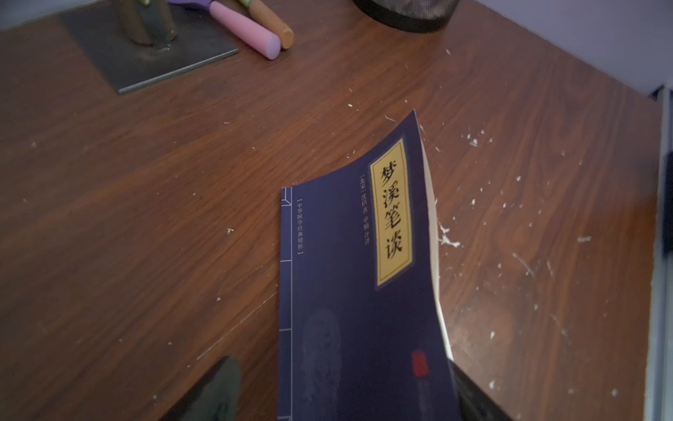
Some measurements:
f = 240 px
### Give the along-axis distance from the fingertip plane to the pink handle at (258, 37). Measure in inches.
Along the tool axis, the pink handle at (258, 37) sits beyond the tool tip by 11.3 inches.

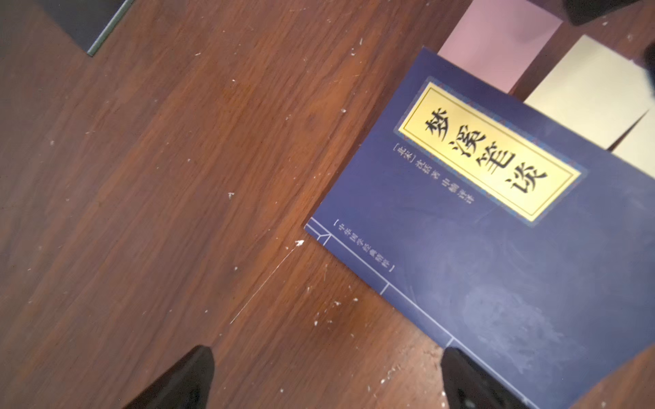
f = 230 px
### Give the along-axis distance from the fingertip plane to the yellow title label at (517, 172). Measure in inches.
Along the tool axis, the yellow title label at (517, 172) sits beyond the tool tip by 2.9 inches.

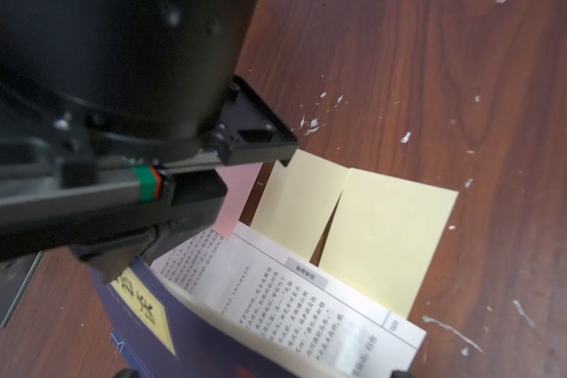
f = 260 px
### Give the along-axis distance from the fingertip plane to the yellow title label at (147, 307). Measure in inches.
Along the tool axis, the yellow title label at (147, 307) sits beyond the tool tip by 0.8 inches.

